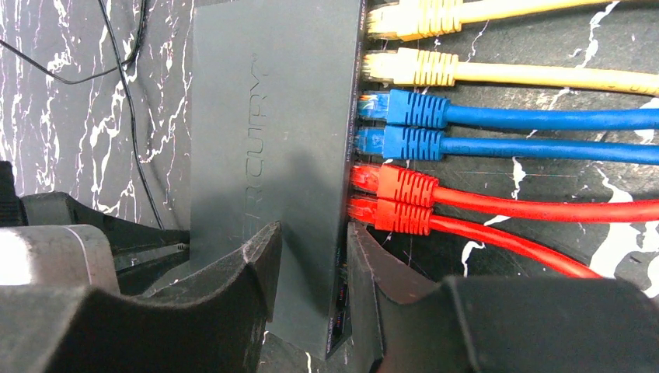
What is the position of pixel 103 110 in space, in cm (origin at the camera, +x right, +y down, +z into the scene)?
(-19.5, -6.8, 28.7)

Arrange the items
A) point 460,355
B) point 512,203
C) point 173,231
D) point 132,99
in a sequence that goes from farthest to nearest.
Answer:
point 132,99
point 173,231
point 512,203
point 460,355

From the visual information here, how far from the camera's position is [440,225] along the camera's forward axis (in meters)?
0.129

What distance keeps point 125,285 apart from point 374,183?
124 mm

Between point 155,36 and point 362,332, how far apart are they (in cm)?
24.4

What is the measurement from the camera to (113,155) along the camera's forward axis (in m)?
0.286

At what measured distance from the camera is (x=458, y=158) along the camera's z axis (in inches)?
5.29

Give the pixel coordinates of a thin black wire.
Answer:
[124, 62]

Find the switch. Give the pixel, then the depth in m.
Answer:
(264, 116), 0.153 m

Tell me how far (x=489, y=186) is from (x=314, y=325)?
96 mm

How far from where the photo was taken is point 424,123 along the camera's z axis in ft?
0.415

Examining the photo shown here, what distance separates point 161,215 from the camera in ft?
0.839

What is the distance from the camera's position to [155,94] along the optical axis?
0.798 ft

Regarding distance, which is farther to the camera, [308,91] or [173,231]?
[173,231]

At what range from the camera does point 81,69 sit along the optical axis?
0.300 m

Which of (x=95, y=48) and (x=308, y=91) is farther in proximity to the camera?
(x=95, y=48)

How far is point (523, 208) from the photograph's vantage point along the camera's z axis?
0.112 meters

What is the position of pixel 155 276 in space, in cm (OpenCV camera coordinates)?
(-9.2, 4.6, 17.7)

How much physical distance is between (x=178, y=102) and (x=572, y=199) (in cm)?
22.8
